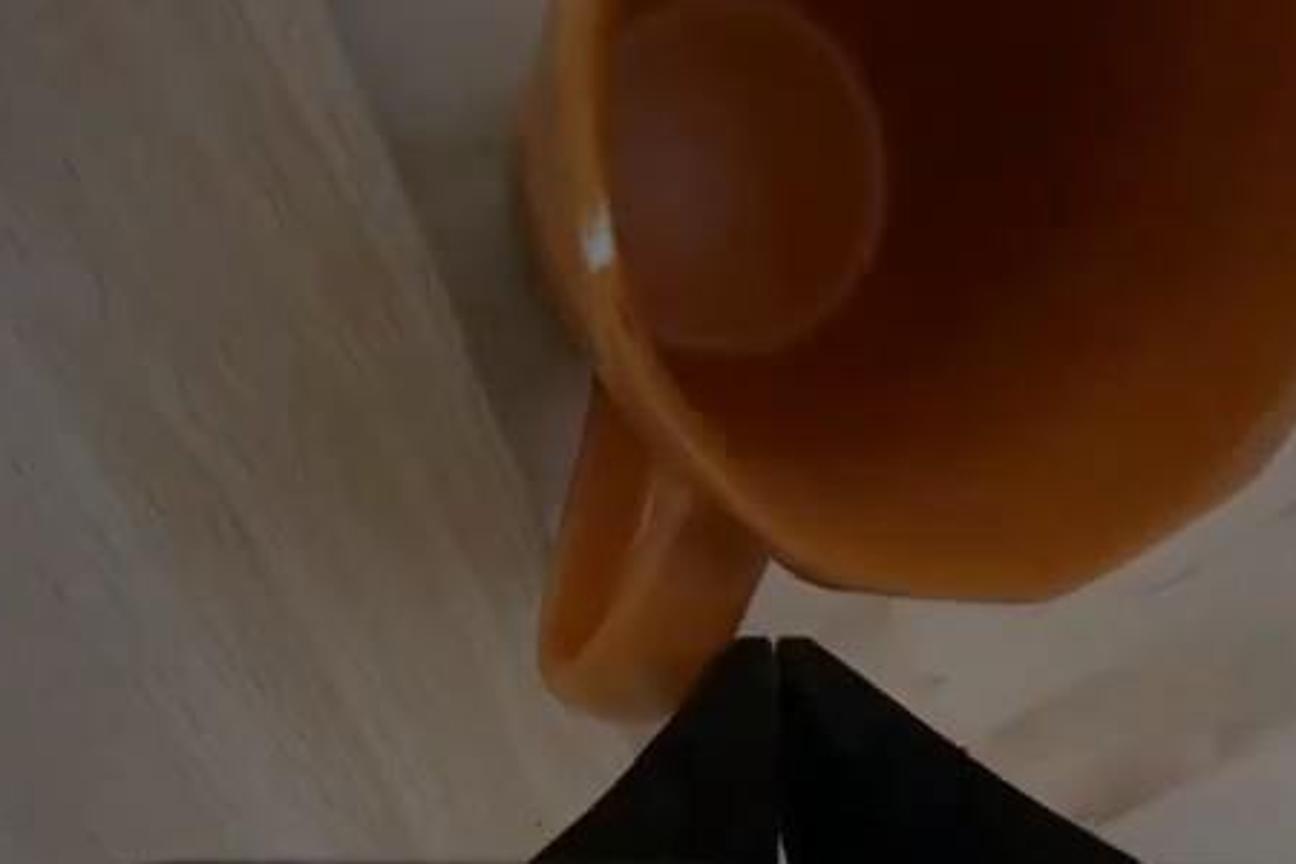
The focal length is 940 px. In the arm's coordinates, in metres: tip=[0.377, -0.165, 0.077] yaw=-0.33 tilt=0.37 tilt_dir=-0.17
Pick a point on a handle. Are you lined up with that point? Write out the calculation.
Handle: at (658, 560)
Where the gripper would land: (658, 579)
Gap right in the picture ≈ -0.013 m
Gap up in the picture ≈ 0.018 m
Picture right, in the arm's axes = (cos(yaw), sin(yaw)) = (cos(-0.33), sin(-0.33)) = (0.946, -0.324)
Picture up, in the arm's axes = (-sin(yaw), cos(yaw)) = (0.324, 0.946)
Move = gap right × picture right + gap up × picture up = -0.013 × (0.946, -0.324) + 0.018 × (0.324, 0.946) = (-0.006, 0.021) m
New position = tip + move = (0.377, -0.165) + (-0.006, 0.021) = (0.371, -0.144) m
Distance to move = √((-0.006)² + 0.021²) = 0.022 m
Lined up (within 0.02 m)? 0.022 ≥ 0.02, so no
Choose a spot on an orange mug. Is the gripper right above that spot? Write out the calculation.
Orange mug: at (972, 240)
Where the gripper would land: (658, 579)
Gap right in the picture ≈ 0.051 m
Gap up in the picture ≈ 0.050 m
Picture right, in the arm's axes = (cos(yaw), sin(yaw)) = (cos(-0.33), sin(-0.33)) = (0.946, -0.324)
Picture up, in the arm's axes = (-sin(yaw), cos(yaw)) = (0.324, 0.946)
Move = gap right × picture right + gap up × picture up = 0.051 × (0.946, -0.324) + 0.050 × (0.324, 0.946) = (0.064, 0.031) m
New position = tip + move = (0.377, -0.165) + (0.064, 0.031) = (0.441, -0.134) m
Distance to move = √(0.064² + 0.031²) = 0.071 m
Lined up (within 0.02 m)? 0.071 ≥ 0.02, so no
